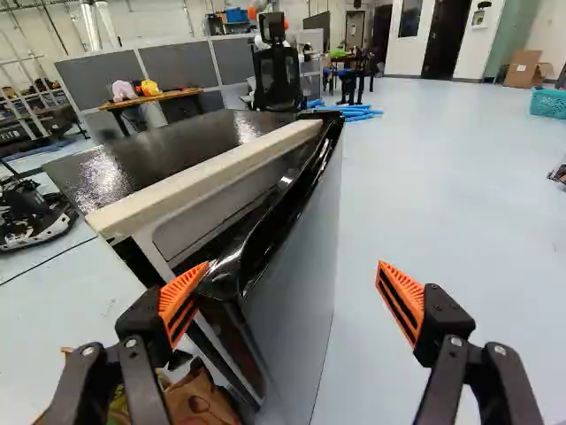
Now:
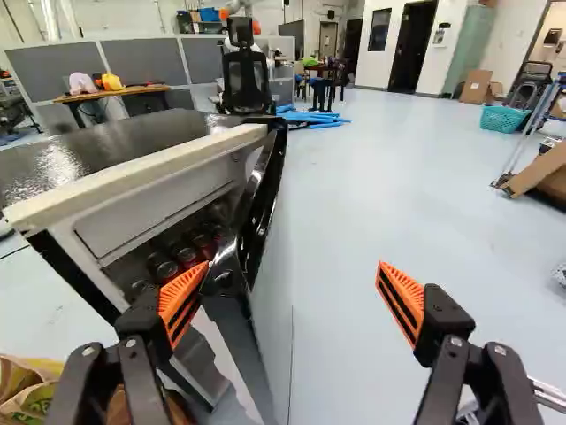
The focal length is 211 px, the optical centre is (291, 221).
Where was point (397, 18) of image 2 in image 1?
[430, 0]
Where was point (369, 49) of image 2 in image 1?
[399, 35]
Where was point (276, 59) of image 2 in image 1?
[306, 53]
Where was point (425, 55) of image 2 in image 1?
[463, 37]
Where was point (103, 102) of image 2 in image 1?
[142, 108]
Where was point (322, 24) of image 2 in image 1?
[348, 13]
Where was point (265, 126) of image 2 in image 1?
[321, 121]
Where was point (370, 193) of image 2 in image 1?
[410, 188]
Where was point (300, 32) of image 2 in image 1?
[326, 24]
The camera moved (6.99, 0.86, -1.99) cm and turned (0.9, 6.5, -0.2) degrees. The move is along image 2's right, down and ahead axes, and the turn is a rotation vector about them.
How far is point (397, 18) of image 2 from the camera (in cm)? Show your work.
In image 1: (430, 0)
Lens distortion: too large to triangulate
Depth by eye ≈ 545.7 cm
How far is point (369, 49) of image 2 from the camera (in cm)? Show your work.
In image 1: (399, 35)
Lens distortion: small
Without the rotation = (399, 35) rotated by (-0.9, -6.5, 0.2) degrees = (370, 50)
Disparity in x = 370 − 369 = 1 px, too small to triangulate
Depth by eye ≈ 633.3 cm
